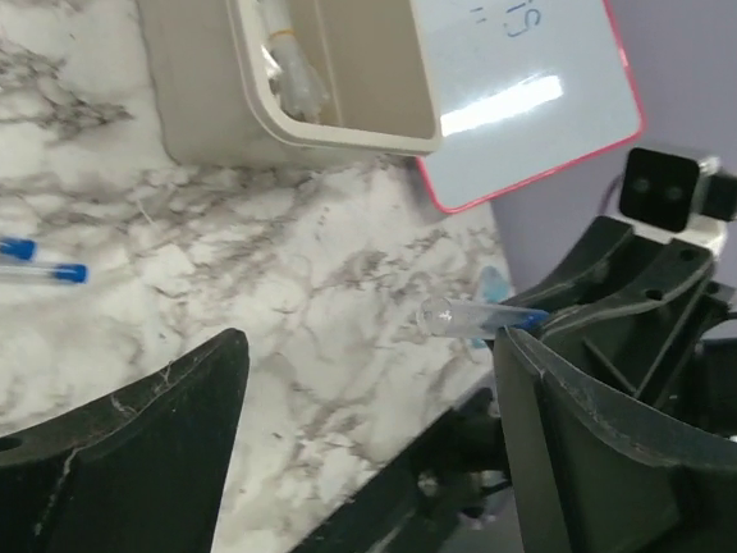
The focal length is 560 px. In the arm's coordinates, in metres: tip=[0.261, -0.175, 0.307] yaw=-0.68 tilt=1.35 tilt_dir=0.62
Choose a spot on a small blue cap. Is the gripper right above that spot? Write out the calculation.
Small blue cap: pixel (17, 247)
Going straight down, the gripper lands at: (8, 411)
Offset right in the picture: about -0.018 m
Offset up in the picture: about 0.096 m
Picture right, in the arm's axes = (cos(yaw), sin(yaw)) = (cos(-0.68), sin(-0.68)) = (0.778, -0.629)
Picture up, in the arm's axes = (-sin(yaw), cos(yaw)) = (0.629, 0.778)
Move = offset right * picture right + offset up * picture up = -0.018 * (0.778, -0.629) + 0.096 * (0.629, 0.778) = (0.046, 0.086) m
New position = tip + move = (0.261, -0.175) + (0.046, 0.086) = (0.307, -0.089) m
Distance to move = sqrt(0.046^2 + 0.086^2) = 0.098 m
Lined up (within 0.02 m)? 0.098 >= 0.02, so no
